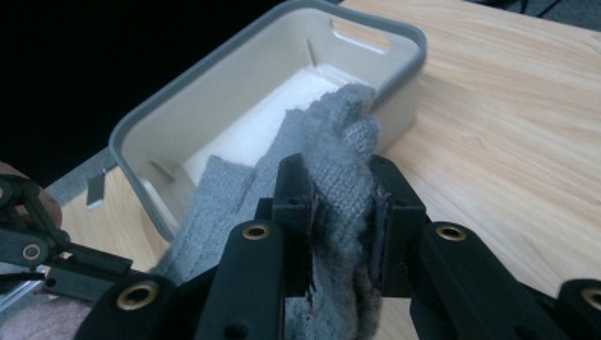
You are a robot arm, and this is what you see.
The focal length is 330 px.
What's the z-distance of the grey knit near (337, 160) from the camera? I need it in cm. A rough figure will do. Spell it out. Ten centimetres.
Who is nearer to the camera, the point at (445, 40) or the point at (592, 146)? The point at (592, 146).
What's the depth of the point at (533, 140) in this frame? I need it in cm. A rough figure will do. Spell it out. Twenty-nine centimetres.
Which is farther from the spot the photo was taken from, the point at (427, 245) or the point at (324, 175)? The point at (324, 175).
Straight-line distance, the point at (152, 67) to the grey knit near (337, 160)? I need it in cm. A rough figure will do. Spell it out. Seventy-four centimetres.
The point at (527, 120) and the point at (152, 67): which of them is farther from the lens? The point at (152, 67).
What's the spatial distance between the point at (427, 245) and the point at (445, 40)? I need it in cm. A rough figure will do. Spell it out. Forty centimetres.
